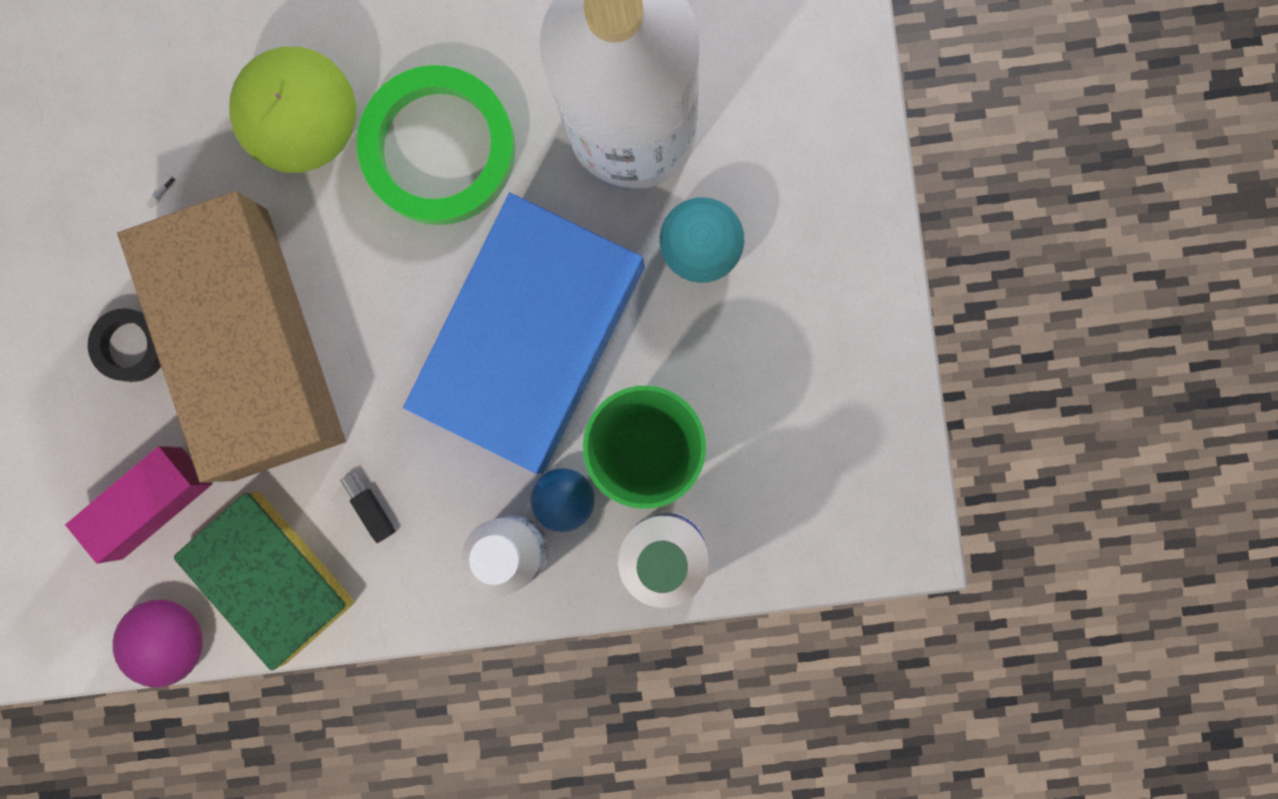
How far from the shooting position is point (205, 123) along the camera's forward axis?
3.908 feet

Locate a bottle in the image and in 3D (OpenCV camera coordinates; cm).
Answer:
(504, 554), at (-8.2, 9.5, 105.9)

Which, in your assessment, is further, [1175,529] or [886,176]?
[1175,529]

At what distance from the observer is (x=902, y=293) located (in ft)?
3.849

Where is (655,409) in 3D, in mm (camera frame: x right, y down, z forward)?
(11, 7, 1151)

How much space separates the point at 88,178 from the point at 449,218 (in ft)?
0.842

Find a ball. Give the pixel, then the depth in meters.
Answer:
(157, 643), 1.121 meters

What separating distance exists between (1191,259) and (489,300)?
0.931 meters

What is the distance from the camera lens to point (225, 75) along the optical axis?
119.2cm

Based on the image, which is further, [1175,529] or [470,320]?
[1175,529]

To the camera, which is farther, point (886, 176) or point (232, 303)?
point (886, 176)

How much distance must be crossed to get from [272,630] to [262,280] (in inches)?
9.12

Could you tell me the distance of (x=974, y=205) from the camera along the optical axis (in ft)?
5.835

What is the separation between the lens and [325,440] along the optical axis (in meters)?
1.113

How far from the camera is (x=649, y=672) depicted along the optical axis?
1770 mm

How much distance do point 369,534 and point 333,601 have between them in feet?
0.175

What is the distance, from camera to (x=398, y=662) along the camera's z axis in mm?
1777

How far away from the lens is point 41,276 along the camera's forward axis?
1190 millimetres

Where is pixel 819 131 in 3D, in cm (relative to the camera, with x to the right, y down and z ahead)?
(12.3, -18.3, 117.9)
